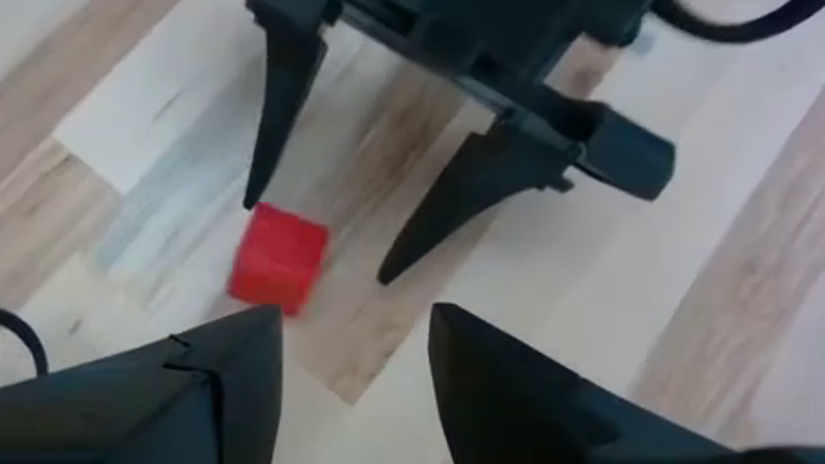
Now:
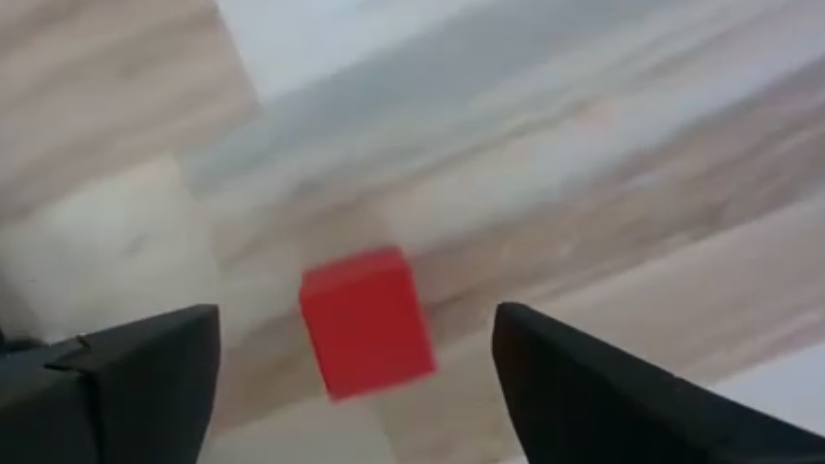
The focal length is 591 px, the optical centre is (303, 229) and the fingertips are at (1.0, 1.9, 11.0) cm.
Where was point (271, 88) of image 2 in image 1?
[126, 183]
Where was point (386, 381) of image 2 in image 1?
[295, 302]
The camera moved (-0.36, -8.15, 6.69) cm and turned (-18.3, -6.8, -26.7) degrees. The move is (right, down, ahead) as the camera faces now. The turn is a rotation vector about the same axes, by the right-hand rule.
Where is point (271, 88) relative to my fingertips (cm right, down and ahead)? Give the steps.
Match in image 1: (126, 183)
Lens distortion: small
With the camera's turn undone = (126, 183) rotated by (18.3, 6.8, 26.7) degrees = (272, -75)
Shift in y = -75 − 88 = -163 px
Pixels from centre = -75 − 229 = -304 px
Depth = (focal length × move down − pixels from centre × move ahead) ÷ shift = (591 × (-8.15) − (-304) × 6.69) ÷ (-163) = (-4816.65 − (-2033.76)) ÷ (-163) = -2782.89 ÷ (-163) = 17.1 cm
Right of the camera = (x − centre x) × depth ÷ focal length = (271 − 303) × 17.1 ÷ 591 = -0.9 cm
Down from the camera = (y − centre y) × depth ÷ focal length = (88 − 229) × 17.1 ÷ 591 = -4.1 cm
Offset = (right, down, depth) − fingertips = (-0.9, -4.1, 17.1) − (1.0, 1.9, 11.0) = (-1.9, -6.0, 6.1) cm
Would closing now pinch that exact spot? no
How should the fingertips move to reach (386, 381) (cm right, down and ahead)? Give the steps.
Match in image 1: (295, 302)
Lens distortion: small
With the camera's turn undone = (295, 302) rotated by (18.3, 6.8, 26.7) degrees = (375, 123)
Shift in y = 123 − 381 = -258 px
Pixels from centre = 123 − 229 = -106 px
Depth = (focal length × move down − pixels from centre × move ahead) ÷ shift = (591 × (-8.15) − (-106) × 6.69) ÷ (-258) = (-4816.65 − (-709.14)) ÷ (-258) = -4107.51 ÷ (-258) = 15.9 cm
Right of the camera = (x − centre x) × depth ÷ focal length = (386 − 303) × 15.9 ÷ 591 = 2.2 cm
Down from the camera = (y − centre y) × depth ÷ focal length = (381 − 229) × 15.9 ÷ 591 = 4.1 cm
Offset = (right, down, depth) − fingertips = (2.2, 4.1, 15.9) − (1.0, 1.9, 11.0) = (1.2, 2.2, 4.9) cm
Would closing now pinch that exact spot? no
